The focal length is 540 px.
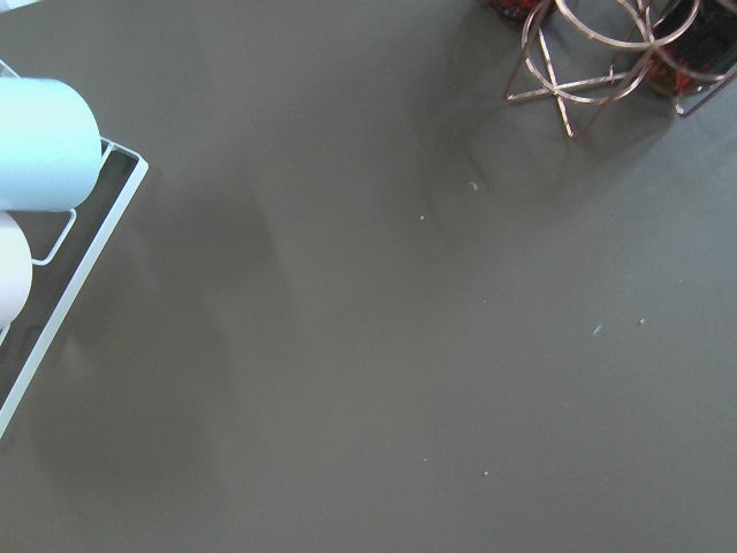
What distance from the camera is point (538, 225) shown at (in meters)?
0.399

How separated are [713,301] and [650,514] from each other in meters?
0.158

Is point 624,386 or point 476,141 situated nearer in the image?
point 624,386

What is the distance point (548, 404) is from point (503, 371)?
0.038 meters

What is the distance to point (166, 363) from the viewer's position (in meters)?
0.377

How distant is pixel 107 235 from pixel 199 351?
4.41 inches

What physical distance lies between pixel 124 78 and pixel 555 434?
16.46 inches

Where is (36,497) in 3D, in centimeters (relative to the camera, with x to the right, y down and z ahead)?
(-22.5, 14.7, 35.9)

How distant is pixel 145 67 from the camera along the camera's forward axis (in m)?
0.421

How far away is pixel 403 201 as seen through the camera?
402 millimetres

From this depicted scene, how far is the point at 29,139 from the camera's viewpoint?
0.282 meters

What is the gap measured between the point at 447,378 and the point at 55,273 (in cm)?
29.2

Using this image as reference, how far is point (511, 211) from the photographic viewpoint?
40.1 cm

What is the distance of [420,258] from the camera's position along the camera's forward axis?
393mm

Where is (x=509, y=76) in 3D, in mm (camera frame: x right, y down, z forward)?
(111, -160, 422)

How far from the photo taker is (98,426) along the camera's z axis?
14.51 inches

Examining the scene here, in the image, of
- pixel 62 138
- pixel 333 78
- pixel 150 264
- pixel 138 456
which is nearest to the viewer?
pixel 62 138

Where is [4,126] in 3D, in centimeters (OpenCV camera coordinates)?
(-18.7, -7.9, 27.3)

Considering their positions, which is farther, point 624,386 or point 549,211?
point 549,211

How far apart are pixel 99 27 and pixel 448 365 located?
382 mm

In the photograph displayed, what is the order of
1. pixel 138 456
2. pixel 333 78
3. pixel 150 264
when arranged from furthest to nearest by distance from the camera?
pixel 333 78, pixel 150 264, pixel 138 456

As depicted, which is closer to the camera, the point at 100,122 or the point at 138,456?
the point at 138,456

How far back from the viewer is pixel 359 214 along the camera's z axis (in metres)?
0.399
